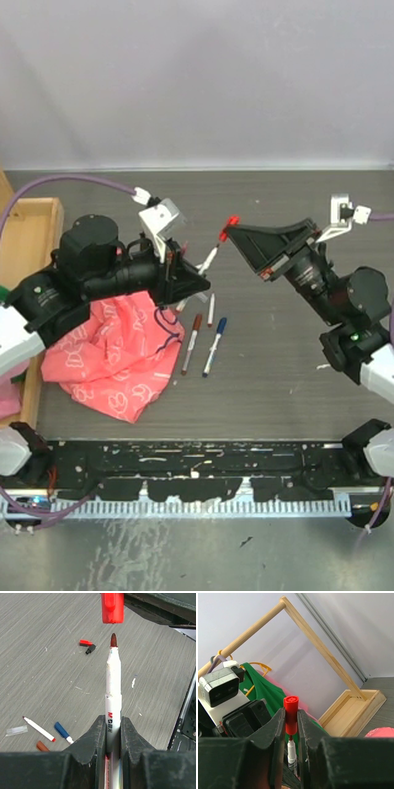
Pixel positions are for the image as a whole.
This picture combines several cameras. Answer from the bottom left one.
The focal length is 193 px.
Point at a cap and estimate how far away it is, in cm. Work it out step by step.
Position in the image: (112, 602)
Opposite edges: (101, 602), (123, 601)
Size in pixels = sqrt((123 - 101)^2 + (602 - 601)^2) = 22 px
Actual size ≈ 1.1 cm
Distance from the camera = focal length * actual size / size in pixels = 193 * 1.1 / 22 = 9.7 cm
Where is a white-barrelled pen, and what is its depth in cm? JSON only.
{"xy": [113, 692], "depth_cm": 11.2}
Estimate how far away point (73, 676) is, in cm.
48.8
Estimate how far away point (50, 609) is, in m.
0.555
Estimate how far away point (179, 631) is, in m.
0.691
